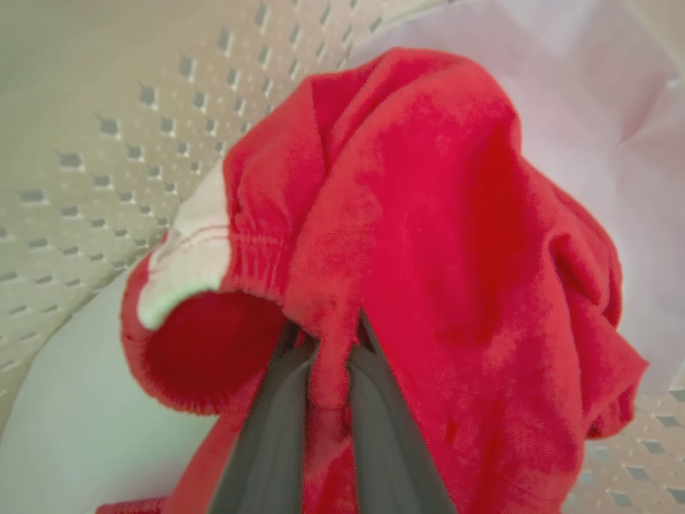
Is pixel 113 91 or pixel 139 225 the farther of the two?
pixel 139 225

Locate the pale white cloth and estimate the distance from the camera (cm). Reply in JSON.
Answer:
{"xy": [648, 143], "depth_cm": 13.4}

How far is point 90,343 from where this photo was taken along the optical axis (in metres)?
0.130

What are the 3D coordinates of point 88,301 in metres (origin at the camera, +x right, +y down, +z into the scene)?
(-0.106, 0.018, 0.136)

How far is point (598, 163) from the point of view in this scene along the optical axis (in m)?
0.149

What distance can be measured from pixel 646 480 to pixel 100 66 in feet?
0.765

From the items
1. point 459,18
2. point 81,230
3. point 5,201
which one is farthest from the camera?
point 459,18

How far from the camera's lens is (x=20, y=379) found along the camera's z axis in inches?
4.80

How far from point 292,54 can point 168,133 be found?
53mm

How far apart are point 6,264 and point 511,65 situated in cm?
18.7

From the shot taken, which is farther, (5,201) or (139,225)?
(139,225)

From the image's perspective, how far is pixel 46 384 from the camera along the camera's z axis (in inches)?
4.81

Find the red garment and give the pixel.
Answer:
(434, 235)

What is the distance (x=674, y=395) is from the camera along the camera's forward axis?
0.145 meters

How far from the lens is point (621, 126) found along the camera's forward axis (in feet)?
0.450

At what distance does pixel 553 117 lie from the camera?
0.147 meters

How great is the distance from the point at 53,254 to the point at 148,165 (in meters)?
0.043

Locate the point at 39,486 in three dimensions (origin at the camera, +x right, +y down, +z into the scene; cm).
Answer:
(-11.2, 8.5, 11.4)

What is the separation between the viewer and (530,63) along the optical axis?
5.38 inches
